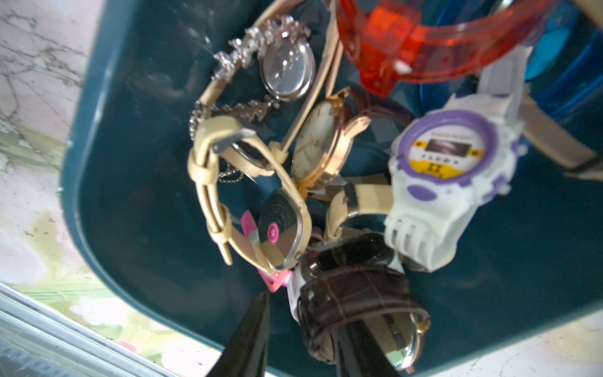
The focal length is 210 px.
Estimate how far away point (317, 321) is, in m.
0.086
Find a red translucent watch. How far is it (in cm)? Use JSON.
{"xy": [396, 50], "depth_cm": 5.3}
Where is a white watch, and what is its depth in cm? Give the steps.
Position in the image: (457, 151)
Edges: (386, 243), (523, 81)
Apparent size = sqrt((523 - 386)^2 + (243 - 81)^2) = 212 px
Real size ≈ 6.9 cm
Distance from the camera = focal length * real size / apparent size = 210 * 6.9 / 212 = 6.8 cm
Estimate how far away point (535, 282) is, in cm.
8.6
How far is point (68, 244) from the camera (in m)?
0.167
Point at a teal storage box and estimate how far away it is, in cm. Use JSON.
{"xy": [520, 280], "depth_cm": 8.9}
